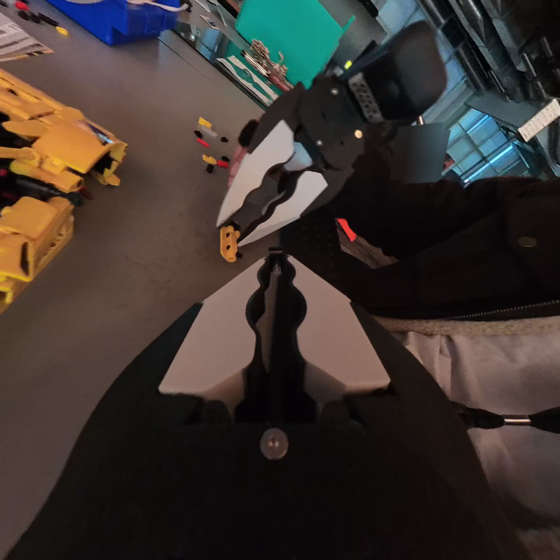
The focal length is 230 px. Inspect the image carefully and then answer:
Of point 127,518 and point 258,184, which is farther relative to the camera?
point 258,184

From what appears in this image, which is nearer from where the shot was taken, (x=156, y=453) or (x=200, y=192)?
(x=156, y=453)

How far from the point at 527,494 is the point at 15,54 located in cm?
56.1

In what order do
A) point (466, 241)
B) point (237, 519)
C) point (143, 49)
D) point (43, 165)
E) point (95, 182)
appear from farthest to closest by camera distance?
point (143, 49), point (466, 241), point (95, 182), point (43, 165), point (237, 519)

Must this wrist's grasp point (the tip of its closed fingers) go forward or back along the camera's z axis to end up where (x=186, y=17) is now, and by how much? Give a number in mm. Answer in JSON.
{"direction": "forward", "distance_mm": 484}

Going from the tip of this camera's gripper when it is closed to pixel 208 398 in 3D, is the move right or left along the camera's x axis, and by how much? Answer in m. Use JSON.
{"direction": "left", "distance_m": 0.019}

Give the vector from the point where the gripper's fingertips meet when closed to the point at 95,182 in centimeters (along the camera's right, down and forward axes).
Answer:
(-14.9, -6.5, 3.8)

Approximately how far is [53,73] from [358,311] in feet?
1.17

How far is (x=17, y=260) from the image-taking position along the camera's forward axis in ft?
0.32

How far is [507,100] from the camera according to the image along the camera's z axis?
178.27 inches

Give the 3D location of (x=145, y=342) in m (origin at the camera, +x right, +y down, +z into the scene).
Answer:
(-0.085, 0.039, 0.148)

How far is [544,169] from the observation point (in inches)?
180.16

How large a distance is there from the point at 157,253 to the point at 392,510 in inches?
7.80

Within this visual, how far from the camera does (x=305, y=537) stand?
0.04 meters

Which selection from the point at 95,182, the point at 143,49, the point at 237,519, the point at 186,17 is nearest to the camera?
the point at 237,519

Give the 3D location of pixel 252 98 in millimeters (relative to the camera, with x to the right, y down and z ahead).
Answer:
(-68, -450, 584)

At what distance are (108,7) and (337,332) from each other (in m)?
0.47

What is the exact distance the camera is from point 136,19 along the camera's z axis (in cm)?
31.5

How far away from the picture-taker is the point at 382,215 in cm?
36.6

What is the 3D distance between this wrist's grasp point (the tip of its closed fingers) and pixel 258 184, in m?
0.08

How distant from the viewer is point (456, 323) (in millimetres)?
270

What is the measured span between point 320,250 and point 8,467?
29.3 centimetres

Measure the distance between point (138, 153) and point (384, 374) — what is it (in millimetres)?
289

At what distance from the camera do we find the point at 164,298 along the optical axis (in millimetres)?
171

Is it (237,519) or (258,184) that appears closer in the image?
(237,519)

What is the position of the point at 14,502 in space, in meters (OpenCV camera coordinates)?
(-0.103, 0.086, 0.091)

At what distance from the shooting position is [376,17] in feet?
15.45
